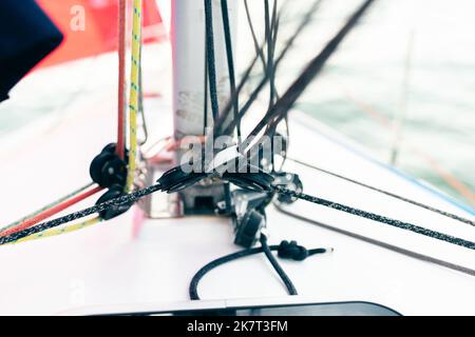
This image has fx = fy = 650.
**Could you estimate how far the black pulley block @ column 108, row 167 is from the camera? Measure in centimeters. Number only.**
110.8

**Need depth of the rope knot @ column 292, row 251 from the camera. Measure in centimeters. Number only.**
112.5

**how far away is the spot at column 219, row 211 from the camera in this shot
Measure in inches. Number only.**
49.7

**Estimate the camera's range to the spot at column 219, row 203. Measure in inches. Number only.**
49.8

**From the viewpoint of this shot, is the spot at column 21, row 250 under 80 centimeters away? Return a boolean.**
false

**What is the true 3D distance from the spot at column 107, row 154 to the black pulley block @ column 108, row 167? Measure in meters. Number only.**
0.024

